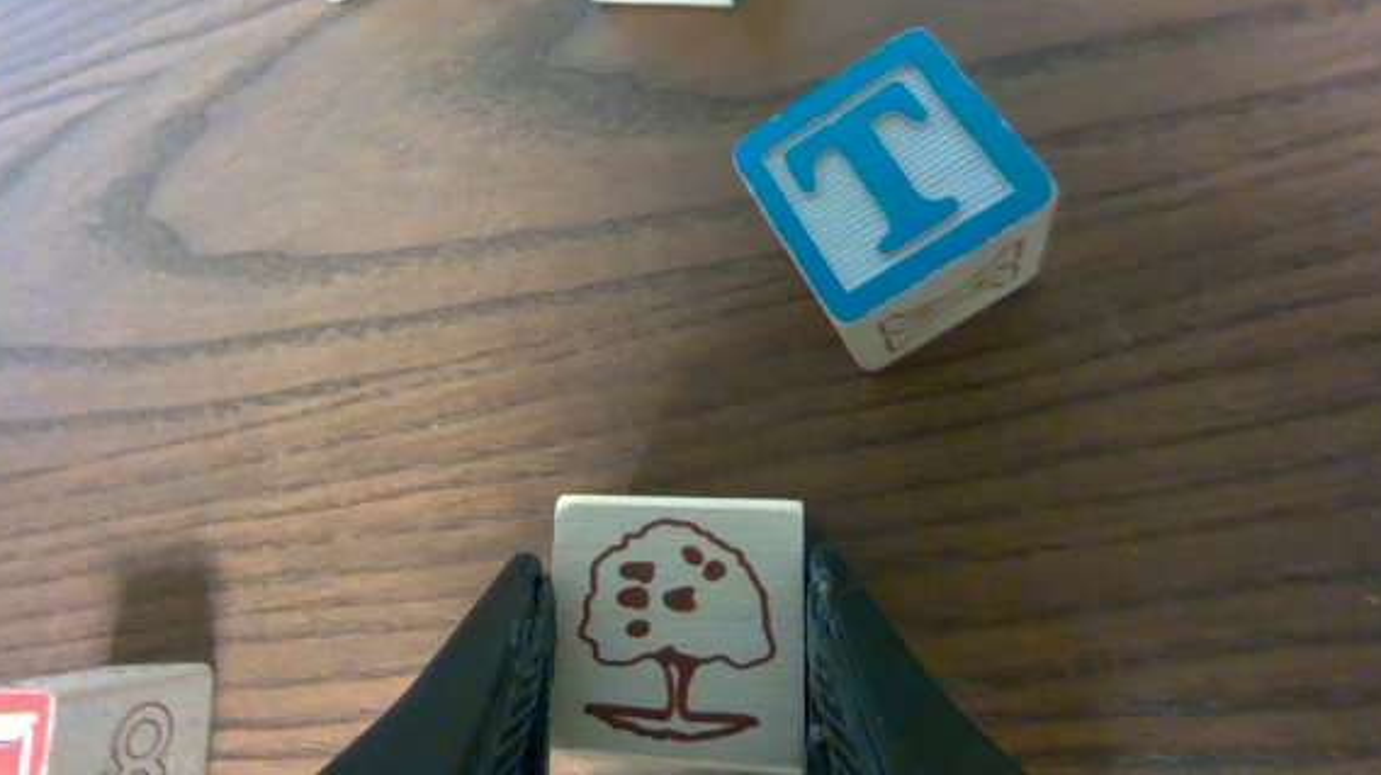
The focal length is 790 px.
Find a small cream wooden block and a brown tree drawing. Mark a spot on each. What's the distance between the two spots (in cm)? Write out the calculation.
Small cream wooden block: at (679, 686), depth ≈ 8.6 cm
Brown tree drawing: at (679, 596), depth ≈ 8.9 cm
Gap across the image ≈ 0.9 cm
Depth gap = 8.9 - 8.6 = 0.3 cm
Straight-line distance = √(gap across the image² + depth gap²) = √(0.9² + 0.3²) = 0.9 cm
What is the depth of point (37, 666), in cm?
16.6
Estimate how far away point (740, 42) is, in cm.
14.4
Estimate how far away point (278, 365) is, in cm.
16.4
